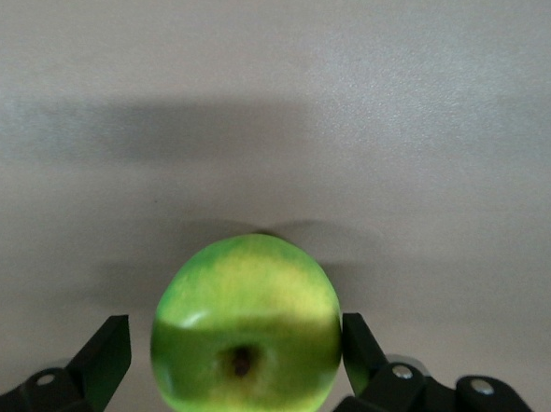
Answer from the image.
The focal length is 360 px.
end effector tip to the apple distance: 4 centimeters.
